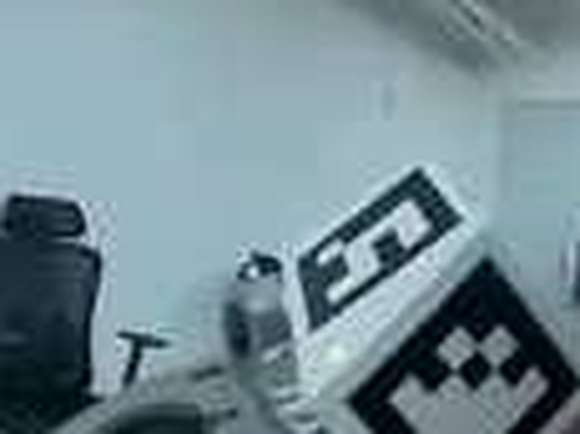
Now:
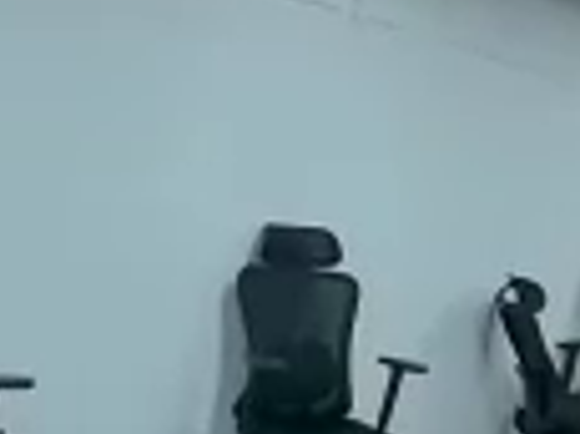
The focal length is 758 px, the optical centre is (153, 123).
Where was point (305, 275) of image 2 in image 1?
[48, 247]
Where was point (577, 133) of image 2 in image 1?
[323, 117]
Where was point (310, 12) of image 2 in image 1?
out of view
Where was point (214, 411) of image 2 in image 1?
out of view
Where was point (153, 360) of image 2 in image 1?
out of view
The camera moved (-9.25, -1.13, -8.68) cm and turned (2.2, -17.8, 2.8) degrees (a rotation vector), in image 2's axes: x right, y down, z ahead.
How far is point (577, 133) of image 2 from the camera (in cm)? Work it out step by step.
In image 1: (323, 117)
Lens distortion: too large to triangulate
Estimated depth ≈ 418.8 cm
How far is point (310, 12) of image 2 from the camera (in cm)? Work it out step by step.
In image 1: out of view, so can't triangulate
Estimated depth ≈ 337.0 cm
